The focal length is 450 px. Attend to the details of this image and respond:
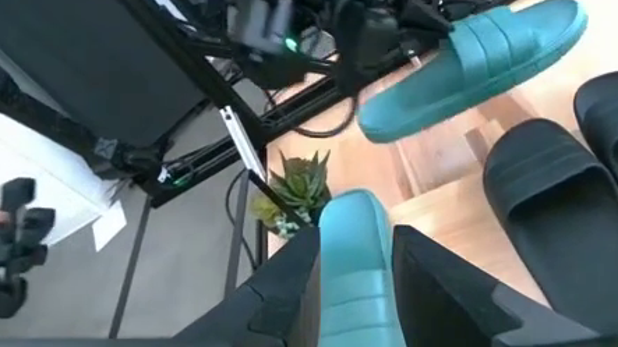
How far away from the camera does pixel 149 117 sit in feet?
10.938

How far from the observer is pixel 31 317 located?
2.947 metres

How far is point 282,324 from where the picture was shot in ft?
0.205

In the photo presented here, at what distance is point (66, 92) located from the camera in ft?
10.027

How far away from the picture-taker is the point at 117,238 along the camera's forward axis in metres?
2.957

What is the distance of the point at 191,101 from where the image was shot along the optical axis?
3.434 meters

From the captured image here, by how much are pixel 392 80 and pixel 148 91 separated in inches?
112.94

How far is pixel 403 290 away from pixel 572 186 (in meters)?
0.340

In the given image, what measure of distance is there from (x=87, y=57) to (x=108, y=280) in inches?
58.69

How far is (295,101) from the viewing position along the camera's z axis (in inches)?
34.04

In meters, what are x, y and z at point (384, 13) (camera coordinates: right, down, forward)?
(0.064, -0.137, 0.382)

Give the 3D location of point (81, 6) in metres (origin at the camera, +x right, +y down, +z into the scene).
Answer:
(-1.487, -1.098, 2.964)

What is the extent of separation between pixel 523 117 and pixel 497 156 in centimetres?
15.4

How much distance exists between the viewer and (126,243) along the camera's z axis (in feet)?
9.400

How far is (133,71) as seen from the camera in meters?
3.203

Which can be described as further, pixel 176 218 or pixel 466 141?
pixel 176 218

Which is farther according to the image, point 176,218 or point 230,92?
point 176,218

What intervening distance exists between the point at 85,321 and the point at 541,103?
2.682m

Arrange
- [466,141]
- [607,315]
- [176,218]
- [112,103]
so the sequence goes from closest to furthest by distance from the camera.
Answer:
[607,315] → [466,141] → [176,218] → [112,103]

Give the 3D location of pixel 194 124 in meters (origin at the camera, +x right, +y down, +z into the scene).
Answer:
(-0.856, -0.369, 3.425)

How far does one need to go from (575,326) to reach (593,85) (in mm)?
447

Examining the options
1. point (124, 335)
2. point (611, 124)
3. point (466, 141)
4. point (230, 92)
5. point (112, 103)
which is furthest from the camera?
point (112, 103)

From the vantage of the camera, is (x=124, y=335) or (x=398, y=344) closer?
(x=398, y=344)
